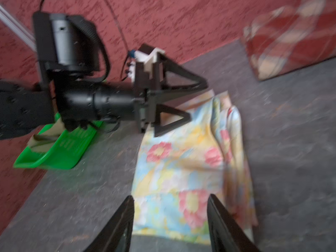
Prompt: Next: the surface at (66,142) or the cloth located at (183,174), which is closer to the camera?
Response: cloth located at (183,174)

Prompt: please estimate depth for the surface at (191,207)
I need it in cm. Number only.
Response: 18.1

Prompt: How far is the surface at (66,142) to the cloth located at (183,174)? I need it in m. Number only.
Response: 0.394

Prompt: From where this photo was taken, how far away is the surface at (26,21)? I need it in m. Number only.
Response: 0.566

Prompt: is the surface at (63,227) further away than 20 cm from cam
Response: Yep

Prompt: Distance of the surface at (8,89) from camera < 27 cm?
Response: Yep

